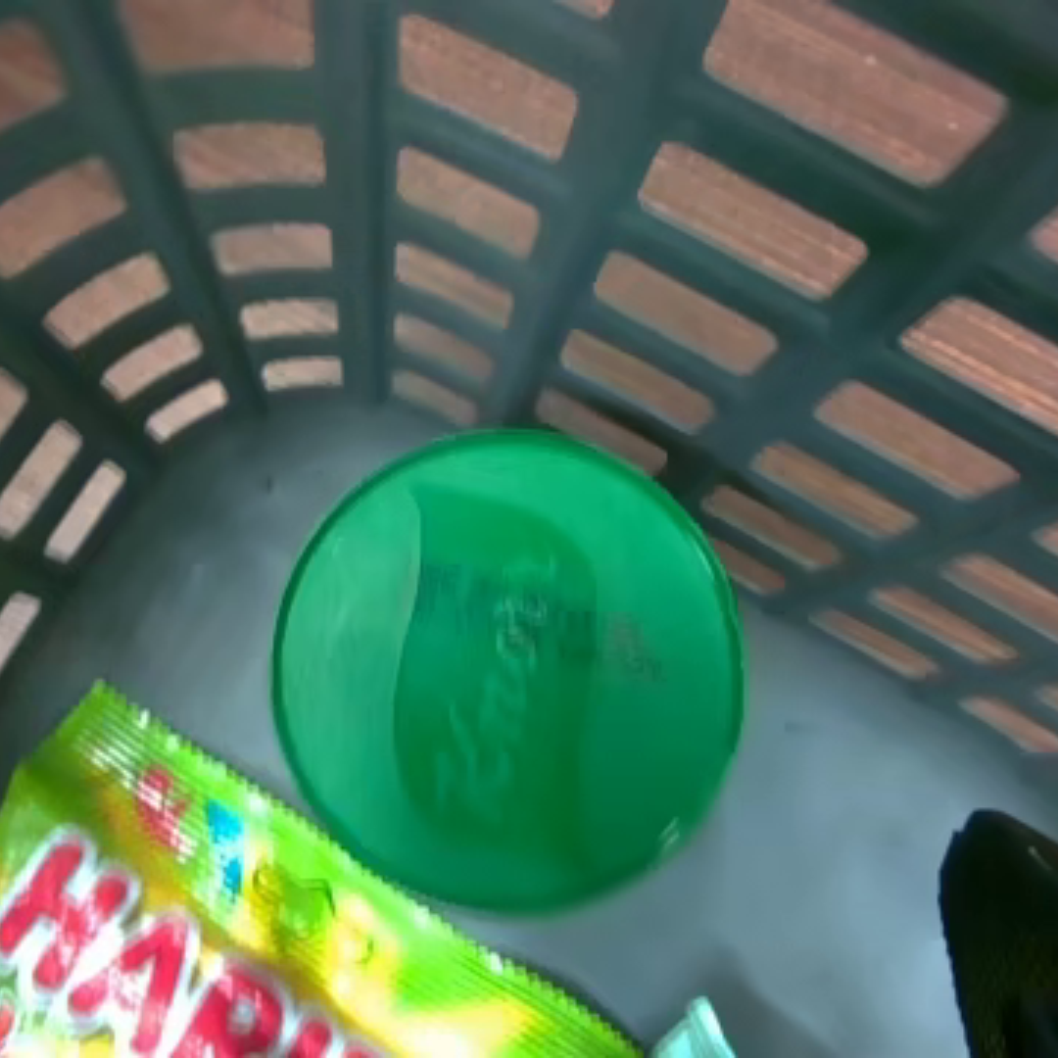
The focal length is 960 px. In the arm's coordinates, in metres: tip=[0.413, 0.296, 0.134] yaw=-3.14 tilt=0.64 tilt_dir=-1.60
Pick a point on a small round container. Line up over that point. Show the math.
Small round container: pixel (509, 648)
Where the gripper would land: (443, 828)
Offset right in the image ≈ 0.009 m
Offset up in the image ≈ 0.024 m
Image right, in the arm's axes = (cos(yaw), sin(yaw)) = (cos(-3.14), sin(-3.14)) = (-1.000, -0.002)
Image up, in the arm's axes = (-sin(yaw), cos(yaw)) = (0.002, -1.000)
Move = offset right · image right + offset up · image up = 0.009 · (-1.000, -0.002) + 0.024 · (0.002, -1.000) = (-0.009, -0.024) m
New position = tip + move = (0.413, 0.296) + (-0.009, -0.024) = (0.404, 0.272) m
Length of the move = √((-0.009)² + (-0.024)²) = 0.026 m
Lined up already (within 0.02 m)? 0.026 ≥ 0.02, so no
